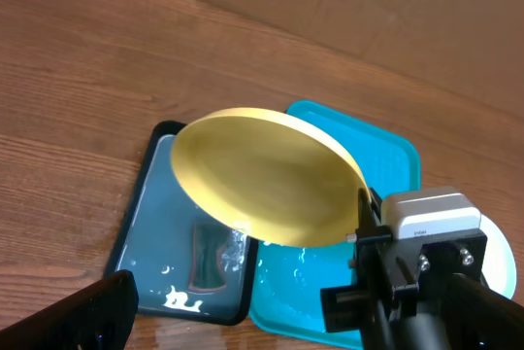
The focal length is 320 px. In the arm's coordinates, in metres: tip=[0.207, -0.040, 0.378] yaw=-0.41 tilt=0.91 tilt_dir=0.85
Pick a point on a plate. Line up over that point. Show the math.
Plate: pixel (261, 175)
Where the gripper would land: (184, 303)
Error right in the picture ≈ 0.039 m
Error up in the picture ≈ 0.110 m
Picture right, in the arm's axes = (cos(yaw), sin(yaw)) = (cos(-0.41), sin(-0.41)) = (0.917, -0.399)
Picture up, in the arm's axes = (-sin(yaw), cos(yaw)) = (0.399, 0.917)
Move = error right × picture right + error up × picture up = 0.039 × (0.917, -0.399) + 0.110 × (0.399, 0.917) = (0.080, 0.085) m
New position = tip + move = (0.207, -0.040) + (0.080, 0.085) = (0.287, 0.045) m
Length of the move = √(0.080² + 0.085²) = 0.117 m
Lined up already (within 0.02 m)? 0.117 ≥ 0.02, so no
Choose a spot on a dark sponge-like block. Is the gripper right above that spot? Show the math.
Dark sponge-like block: pixel (210, 257)
Where the gripper would land: (184, 303)
Error right in the picture ≈ 0.028 m
Error up in the picture ≈ 0.062 m
Picture right, in the arm's axes = (cos(yaw), sin(yaw)) = (cos(-0.41), sin(-0.41)) = (0.917, -0.399)
Picture up, in the arm's axes = (-sin(yaw), cos(yaw)) = (0.399, 0.917)
Move = error right × picture right + error up × picture up = 0.028 × (0.917, -0.399) + 0.062 × (0.399, 0.917) = (0.050, 0.046) m
New position = tip + move = (0.207, -0.040) + (0.050, 0.046) = (0.257, 0.006) m
Length of the move = √(0.050² + 0.046²) = 0.068 m
Lined up (within 0.02 m)? 0.068 ≥ 0.02, so no
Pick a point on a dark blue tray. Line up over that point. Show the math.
Dark blue tray: pixel (164, 244)
Where the gripper would land: (184, 303)
Error right in the picture ≈ -0.037 m
Error up in the picture ≈ 0.075 m
Picture right, in the arm's axes = (cos(yaw), sin(yaw)) = (cos(-0.41), sin(-0.41)) = (0.917, -0.399)
Picture up, in the arm's axes = (-sin(yaw), cos(yaw)) = (0.399, 0.917)
Move = error right × picture right + error up × picture up = -0.037 × (0.917, -0.399) + 0.075 × (0.399, 0.917) = (-0.004, 0.084) m
New position = tip + move = (0.207, -0.040) + (-0.004, 0.084) = (0.203, 0.044) m
Length of the move = √((-0.004)² + 0.084²) = 0.084 m
Lined up already (within 0.02 m)? 0.084 ≥ 0.02, so no
